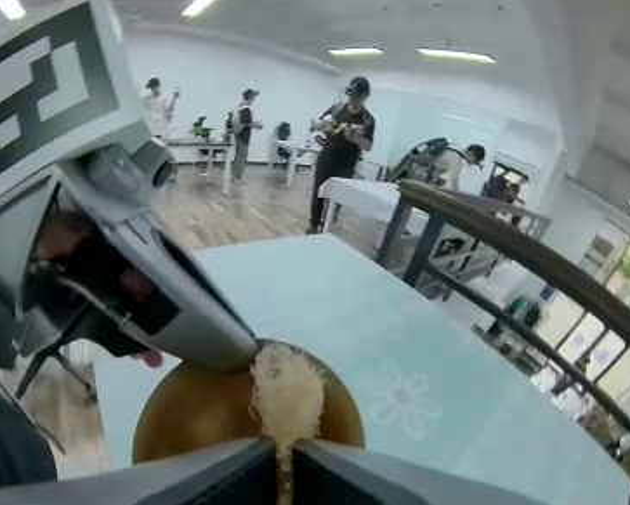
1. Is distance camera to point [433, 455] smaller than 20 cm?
No
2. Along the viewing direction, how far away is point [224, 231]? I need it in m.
2.818 m, roughly.
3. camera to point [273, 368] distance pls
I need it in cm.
Point [273, 368] sits about 10.1 cm away.
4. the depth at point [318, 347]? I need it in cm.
Approximately 46.2 cm.
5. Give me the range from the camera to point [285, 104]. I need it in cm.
It's about 558.2 cm away.
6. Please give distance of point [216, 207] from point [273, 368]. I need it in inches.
I'd say 142.5 in.
